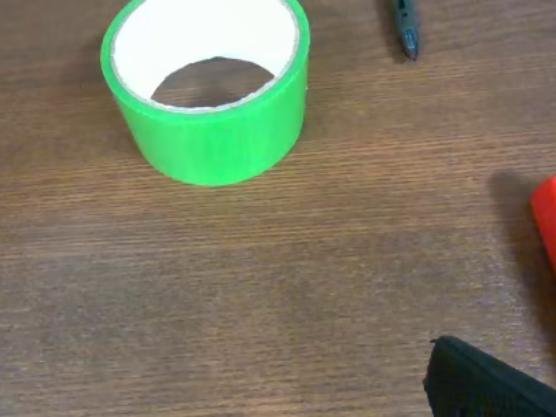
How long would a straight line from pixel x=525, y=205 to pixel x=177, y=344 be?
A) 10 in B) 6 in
B
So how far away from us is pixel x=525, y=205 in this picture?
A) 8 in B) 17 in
A
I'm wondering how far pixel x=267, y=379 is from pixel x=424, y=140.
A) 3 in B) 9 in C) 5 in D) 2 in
C
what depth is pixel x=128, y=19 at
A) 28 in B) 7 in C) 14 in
B
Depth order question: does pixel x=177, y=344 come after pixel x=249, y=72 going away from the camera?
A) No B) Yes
A
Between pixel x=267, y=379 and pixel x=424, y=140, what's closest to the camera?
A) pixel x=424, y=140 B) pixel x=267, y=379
B
